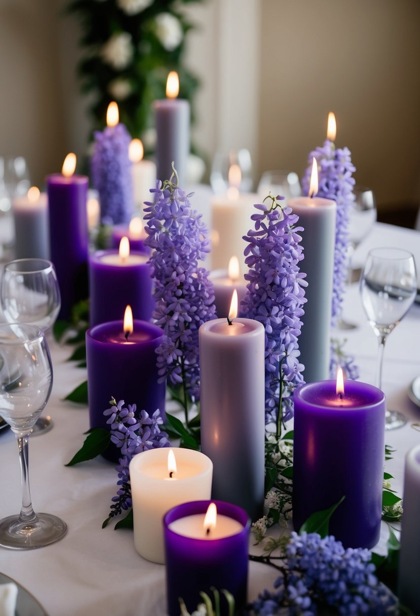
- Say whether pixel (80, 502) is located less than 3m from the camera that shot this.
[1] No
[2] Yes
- 2
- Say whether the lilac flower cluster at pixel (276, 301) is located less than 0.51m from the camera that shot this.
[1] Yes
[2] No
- 2
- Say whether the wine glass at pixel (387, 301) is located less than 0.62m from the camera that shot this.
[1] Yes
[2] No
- 2
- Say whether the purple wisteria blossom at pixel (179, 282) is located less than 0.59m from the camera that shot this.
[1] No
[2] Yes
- 1
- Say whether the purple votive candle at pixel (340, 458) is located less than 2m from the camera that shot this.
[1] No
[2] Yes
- 2
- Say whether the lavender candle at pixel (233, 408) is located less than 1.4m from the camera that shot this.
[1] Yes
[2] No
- 1
